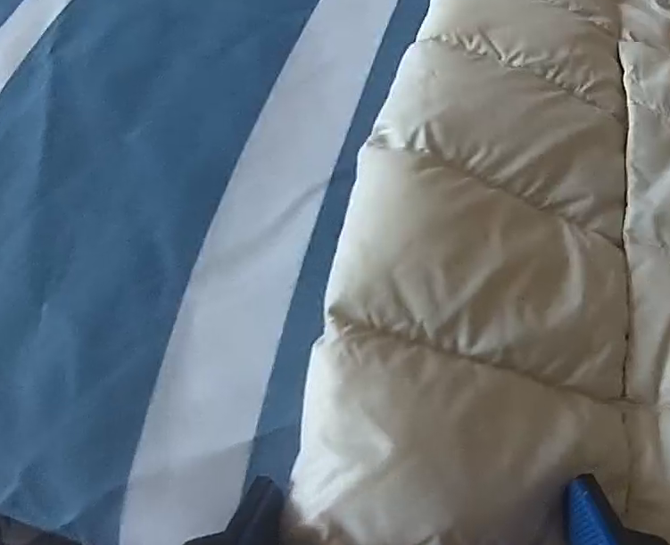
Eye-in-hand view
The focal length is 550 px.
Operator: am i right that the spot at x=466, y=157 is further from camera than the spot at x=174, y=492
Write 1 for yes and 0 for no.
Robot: 1
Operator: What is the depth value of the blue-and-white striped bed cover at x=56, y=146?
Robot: 0.175 metres
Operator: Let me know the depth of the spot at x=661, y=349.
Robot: 0.136 metres
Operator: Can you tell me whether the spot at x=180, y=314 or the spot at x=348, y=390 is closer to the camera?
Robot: The spot at x=348, y=390
